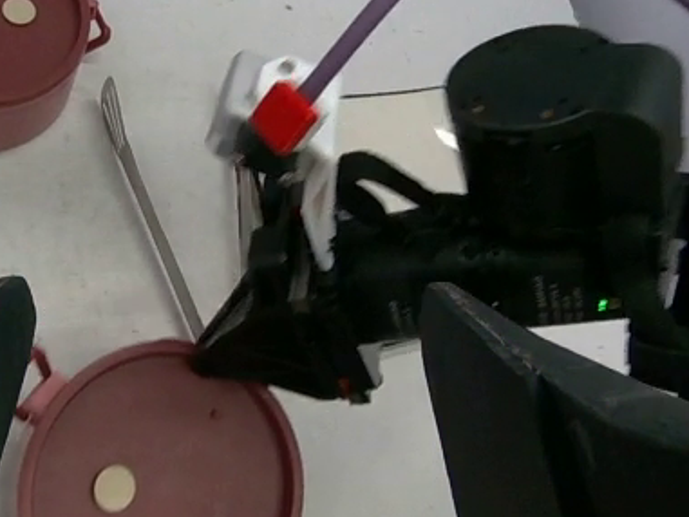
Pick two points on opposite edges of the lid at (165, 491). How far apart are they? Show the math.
Physical size ≈ 14.2 cm
Opposite edges: (20, 494), (300, 489)
Size in pixels = √((300 − 20)² + (494 − 489)²) = 280 px
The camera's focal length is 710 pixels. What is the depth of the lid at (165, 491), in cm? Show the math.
Depth = focal length × physical size / size in pixels = 710 × 14.2 / 280 = 36.0 cm
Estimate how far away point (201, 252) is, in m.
0.532
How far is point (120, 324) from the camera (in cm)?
48.8
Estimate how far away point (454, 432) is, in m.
0.125
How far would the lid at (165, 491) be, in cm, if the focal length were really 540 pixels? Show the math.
Depth = focal length × physical size / size in pixels = 540 × 14.2 / 280 = 27.4 cm
